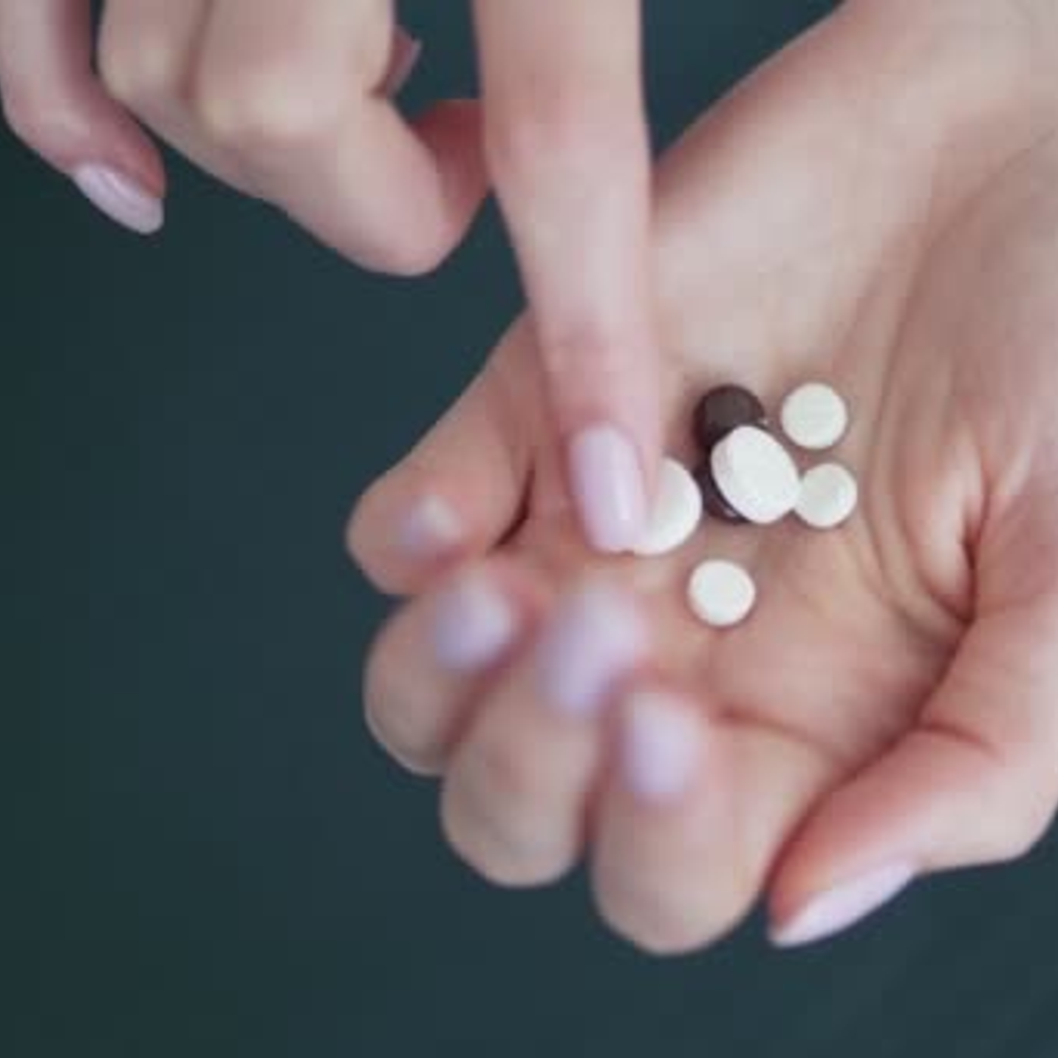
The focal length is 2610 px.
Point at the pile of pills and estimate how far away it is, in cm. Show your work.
Pixel: (750, 487)
Edge pixels: (688, 604), (824, 385)
Span in the image = √((824 - 688)² + (604 - 385)²) = 258 px
Physical span ≈ 2.8 cm
Depth = focal length · physical span / span in the image = 2610 · 2.8 / 258 = 28.3 cm
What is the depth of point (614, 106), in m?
0.260
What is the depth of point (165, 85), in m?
0.272
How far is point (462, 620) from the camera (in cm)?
23.7
